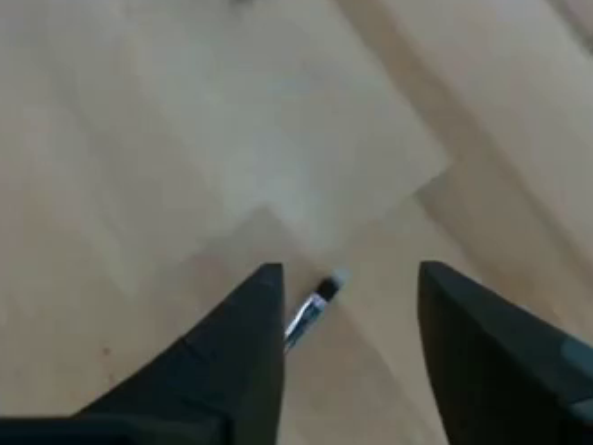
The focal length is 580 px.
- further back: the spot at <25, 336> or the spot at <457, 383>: The spot at <25, 336>
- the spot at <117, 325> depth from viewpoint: 15 cm
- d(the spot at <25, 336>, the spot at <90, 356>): 2 cm
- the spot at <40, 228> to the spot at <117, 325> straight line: 3 cm
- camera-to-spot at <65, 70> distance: 16 cm
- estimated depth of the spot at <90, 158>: 16 cm
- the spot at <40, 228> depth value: 16 cm
